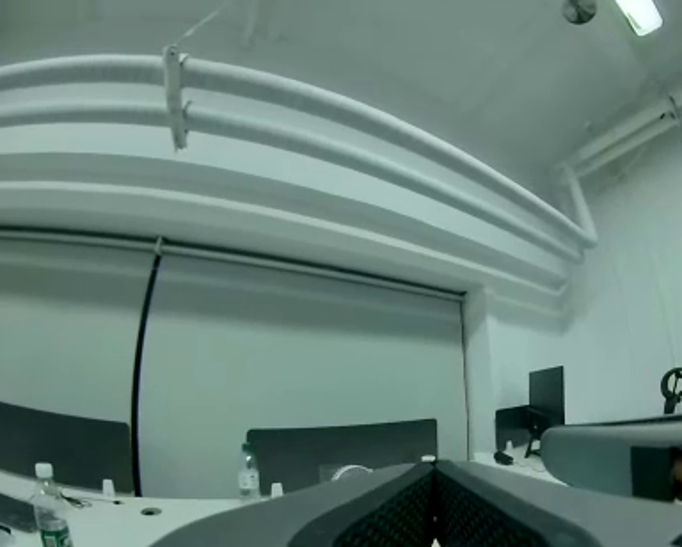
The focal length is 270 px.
| the spot at pixel (348, 411) camera distance | 4.0 ft |
| distance camera to the spot at pixel (361, 183) | 4.5 ft |
| spatial distance the spot at pixel (361, 183) to the spot at pixel (466, 134) | 4.3 ft |
